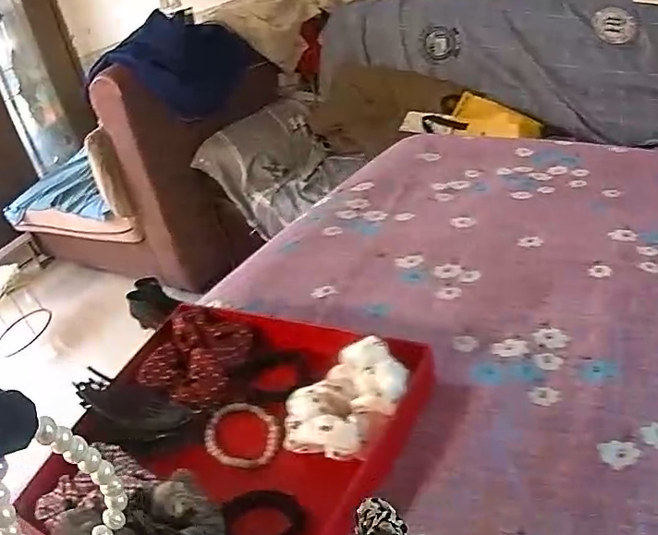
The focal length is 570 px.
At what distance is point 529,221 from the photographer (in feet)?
1.818

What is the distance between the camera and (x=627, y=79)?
137.3 centimetres

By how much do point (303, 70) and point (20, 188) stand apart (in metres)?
2.213

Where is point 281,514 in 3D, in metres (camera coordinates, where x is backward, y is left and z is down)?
(-0.321, 0.031, 0.148)

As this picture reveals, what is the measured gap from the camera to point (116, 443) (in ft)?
1.272

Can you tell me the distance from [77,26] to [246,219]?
2.469 meters

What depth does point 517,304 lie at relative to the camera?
44.5 cm

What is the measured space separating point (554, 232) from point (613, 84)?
115.6 cm

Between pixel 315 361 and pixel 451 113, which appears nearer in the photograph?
pixel 315 361

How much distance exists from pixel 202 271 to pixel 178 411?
1.755 metres

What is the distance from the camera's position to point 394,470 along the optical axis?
0.334 m

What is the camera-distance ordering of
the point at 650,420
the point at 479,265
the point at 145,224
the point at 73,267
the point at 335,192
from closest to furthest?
the point at 650,420, the point at 479,265, the point at 335,192, the point at 145,224, the point at 73,267

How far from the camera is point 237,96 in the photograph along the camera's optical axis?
197.2 cm

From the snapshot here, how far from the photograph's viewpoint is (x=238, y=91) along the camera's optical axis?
1.968 meters

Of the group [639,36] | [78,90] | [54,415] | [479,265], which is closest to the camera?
[479,265]

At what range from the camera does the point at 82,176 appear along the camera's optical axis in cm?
263.2

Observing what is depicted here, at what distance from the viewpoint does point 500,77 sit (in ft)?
5.304

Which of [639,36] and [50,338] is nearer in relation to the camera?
[639,36]

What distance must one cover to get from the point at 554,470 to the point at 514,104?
149.3cm

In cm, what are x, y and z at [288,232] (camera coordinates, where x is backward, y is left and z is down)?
(-63.5, 4.5, -4.0)

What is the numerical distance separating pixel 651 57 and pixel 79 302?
2.417m

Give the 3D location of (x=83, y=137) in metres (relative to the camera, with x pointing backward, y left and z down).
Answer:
(-3.570, 1.655, -0.958)

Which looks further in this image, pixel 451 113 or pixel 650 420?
pixel 451 113
